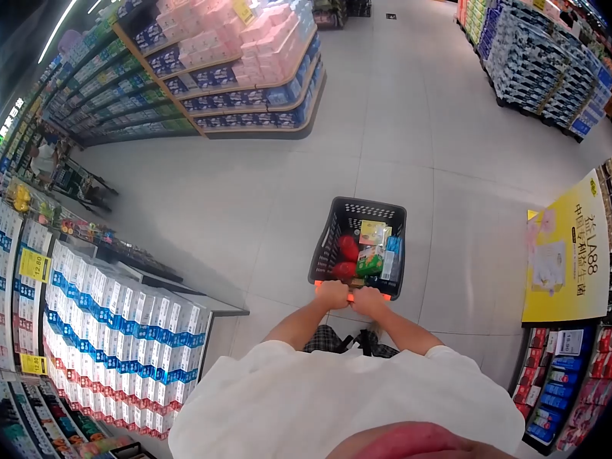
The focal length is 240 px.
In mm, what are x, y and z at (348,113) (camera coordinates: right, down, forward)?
(388, -1020, 1903)

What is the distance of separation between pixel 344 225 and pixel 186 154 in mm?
1709

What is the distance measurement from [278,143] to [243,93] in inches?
25.16

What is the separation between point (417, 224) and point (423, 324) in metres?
0.679

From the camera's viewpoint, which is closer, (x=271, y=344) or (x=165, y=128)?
(x=271, y=344)

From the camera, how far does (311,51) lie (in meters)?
1.516

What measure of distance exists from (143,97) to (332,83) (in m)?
1.925

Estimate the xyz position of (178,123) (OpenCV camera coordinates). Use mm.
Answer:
(-1357, -1128, 2086)

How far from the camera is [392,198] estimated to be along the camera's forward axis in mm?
1662

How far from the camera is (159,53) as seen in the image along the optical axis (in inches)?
44.36

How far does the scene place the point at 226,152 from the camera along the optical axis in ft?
6.621

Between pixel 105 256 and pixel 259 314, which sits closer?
pixel 105 256

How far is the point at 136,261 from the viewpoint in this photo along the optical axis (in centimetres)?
126.0

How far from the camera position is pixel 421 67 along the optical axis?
1666 millimetres

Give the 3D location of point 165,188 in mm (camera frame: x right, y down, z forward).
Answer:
(-1386, -397, 2030)

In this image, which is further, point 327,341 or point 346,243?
point 346,243

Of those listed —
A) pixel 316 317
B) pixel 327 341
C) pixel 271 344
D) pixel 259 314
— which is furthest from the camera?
pixel 259 314

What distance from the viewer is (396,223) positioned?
118.8cm

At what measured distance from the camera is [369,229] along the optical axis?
3.997 feet

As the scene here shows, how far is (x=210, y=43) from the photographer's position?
1.030 meters

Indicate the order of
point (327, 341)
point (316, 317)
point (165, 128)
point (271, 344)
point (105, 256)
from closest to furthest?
point (271, 344) → point (316, 317) → point (327, 341) → point (105, 256) → point (165, 128)

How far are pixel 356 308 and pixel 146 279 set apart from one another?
112.7 cm

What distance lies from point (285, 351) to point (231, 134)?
7.021 ft
